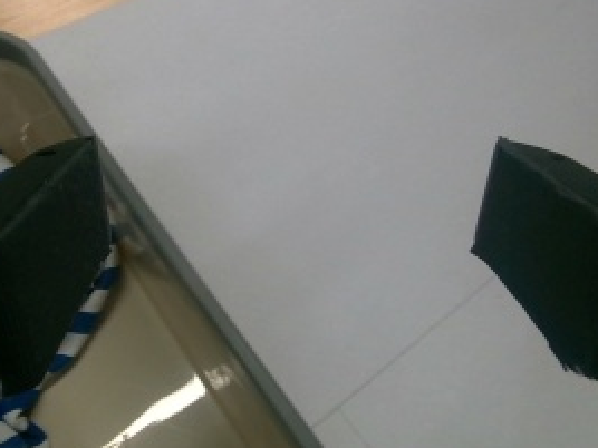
Operator: Distance to the point at (469, 377) exceeds distance to the point at (487, 248) by how much? Roughly is fine.
Robot: It's 4 inches deeper.
Operator: camera distance: the point at (400, 101) less than the point at (442, 230)? Return a boolean.
Robot: False
Operator: Checking: how far is the point at (30, 119) from my camera right now? Roughly is fine.
Robot: Estimated at 8 inches.
Operator: What's the range from the camera to the point at (527, 261)? Roughly is fine.
Robot: Somewhere near 4 inches.
Operator: Depth of the point at (130, 359) from the viewer? Roughly is fine.
Robot: It's roughly 8 inches from the lens.
Operator: Next, the distance between the point at (527, 261) and the point at (469, 377). Roughly is fine.
Robot: approx 5 inches
